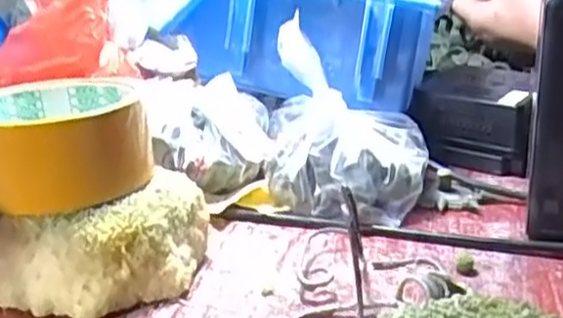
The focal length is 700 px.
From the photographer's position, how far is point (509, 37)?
0.552 meters

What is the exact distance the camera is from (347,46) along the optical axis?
0.440 m

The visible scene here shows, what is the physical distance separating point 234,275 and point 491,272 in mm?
127

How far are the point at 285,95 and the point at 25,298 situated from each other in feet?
0.681

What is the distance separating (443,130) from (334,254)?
137 millimetres

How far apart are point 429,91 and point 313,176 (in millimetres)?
118

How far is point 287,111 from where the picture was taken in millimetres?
454

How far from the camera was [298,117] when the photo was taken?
440 mm

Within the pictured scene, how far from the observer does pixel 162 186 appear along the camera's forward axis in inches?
13.92

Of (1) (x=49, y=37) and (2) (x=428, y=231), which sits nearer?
(2) (x=428, y=231)

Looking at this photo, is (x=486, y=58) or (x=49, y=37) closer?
(x=49, y=37)

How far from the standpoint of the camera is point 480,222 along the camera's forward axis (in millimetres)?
386

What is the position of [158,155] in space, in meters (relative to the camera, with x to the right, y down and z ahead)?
(-0.070, -0.002, 0.406)

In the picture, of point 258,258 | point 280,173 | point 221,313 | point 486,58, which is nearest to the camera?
point 221,313

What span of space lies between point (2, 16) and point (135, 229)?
0.351m

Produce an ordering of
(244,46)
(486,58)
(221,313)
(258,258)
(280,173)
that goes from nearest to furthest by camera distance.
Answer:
(221,313)
(258,258)
(280,173)
(244,46)
(486,58)

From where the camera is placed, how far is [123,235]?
1.045 feet

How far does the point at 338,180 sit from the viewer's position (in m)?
0.385

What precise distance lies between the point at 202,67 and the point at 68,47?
0.093 meters

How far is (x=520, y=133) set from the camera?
42.2cm

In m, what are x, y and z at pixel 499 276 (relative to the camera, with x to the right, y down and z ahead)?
(0.106, 0.057, 0.334)

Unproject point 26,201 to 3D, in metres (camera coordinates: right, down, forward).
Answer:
(-0.120, 0.020, 0.336)

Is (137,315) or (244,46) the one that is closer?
(137,315)
